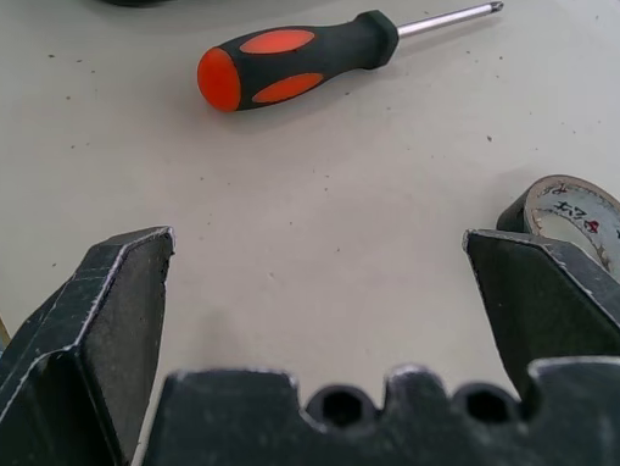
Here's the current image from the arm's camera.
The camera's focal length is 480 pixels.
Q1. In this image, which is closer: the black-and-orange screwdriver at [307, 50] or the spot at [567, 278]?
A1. The spot at [567, 278]

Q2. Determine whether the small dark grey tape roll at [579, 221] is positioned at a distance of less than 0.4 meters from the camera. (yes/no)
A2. Yes

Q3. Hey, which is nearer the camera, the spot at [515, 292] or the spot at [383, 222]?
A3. The spot at [515, 292]

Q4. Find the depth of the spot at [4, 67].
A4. 0.16 meters

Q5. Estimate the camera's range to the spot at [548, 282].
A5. 0.08 meters

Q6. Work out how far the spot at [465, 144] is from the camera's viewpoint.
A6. 0.21 meters

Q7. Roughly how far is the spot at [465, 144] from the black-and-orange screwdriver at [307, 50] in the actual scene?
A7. 0.08 meters

